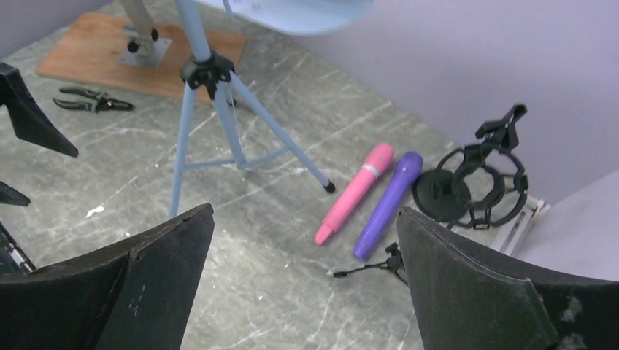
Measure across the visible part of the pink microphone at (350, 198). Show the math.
Physical size ≈ 23.4 cm
Edges: (319, 244), (389, 145)
Size in pixels = √((389 − 319)² + (244 − 145)²) = 121 px
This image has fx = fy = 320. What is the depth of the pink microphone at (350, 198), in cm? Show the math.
Depth = focal length × physical size / size in pixels = 320 × 23.4 / 121 = 61.9 cm
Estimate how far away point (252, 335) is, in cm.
49.6
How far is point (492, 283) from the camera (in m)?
0.07
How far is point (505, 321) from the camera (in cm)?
6.4
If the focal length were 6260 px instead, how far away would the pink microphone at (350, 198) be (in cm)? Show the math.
Depth = focal length × physical size / size in pixels = 6260 × 23.4 / 121 = 1210.6 cm
